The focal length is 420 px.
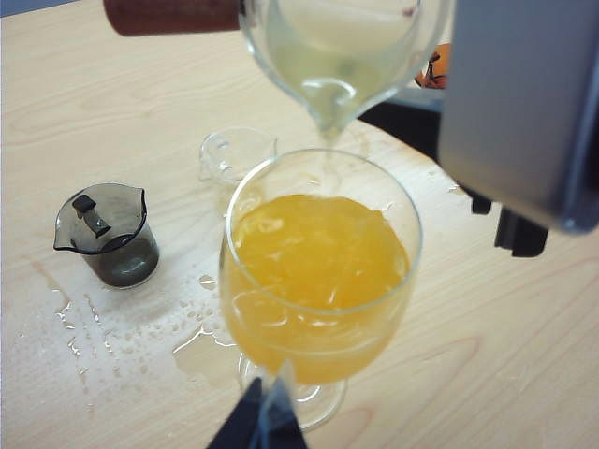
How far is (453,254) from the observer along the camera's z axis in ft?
1.216

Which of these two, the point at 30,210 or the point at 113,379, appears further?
the point at 30,210

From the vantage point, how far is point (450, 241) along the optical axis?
378 mm

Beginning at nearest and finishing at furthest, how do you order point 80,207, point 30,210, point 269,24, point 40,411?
point 269,24
point 40,411
point 80,207
point 30,210

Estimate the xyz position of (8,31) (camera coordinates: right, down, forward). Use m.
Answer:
(-0.349, -0.228, 0.494)

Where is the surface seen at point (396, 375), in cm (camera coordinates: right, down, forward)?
(6.5, 11.0, 31.1)

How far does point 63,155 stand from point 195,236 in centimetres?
15.6

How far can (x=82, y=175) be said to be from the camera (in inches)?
15.31

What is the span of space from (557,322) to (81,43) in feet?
1.842

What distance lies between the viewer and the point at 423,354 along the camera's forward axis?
0.321m

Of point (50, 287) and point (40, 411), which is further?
point (50, 287)

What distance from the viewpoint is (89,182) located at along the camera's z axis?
0.385 meters

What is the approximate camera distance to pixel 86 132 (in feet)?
1.369

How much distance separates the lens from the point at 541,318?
0.344 meters

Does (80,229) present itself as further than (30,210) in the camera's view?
No

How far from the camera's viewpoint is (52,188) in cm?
37.9

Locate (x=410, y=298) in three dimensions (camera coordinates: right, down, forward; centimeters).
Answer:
(8.3, 5.9, 34.5)

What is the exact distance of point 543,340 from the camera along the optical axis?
334 mm

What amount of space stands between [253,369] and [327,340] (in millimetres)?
174

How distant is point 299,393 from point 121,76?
0.381m

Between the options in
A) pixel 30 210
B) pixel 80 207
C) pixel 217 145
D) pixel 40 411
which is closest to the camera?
pixel 40 411

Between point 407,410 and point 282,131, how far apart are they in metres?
0.282

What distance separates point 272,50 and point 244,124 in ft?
1.028
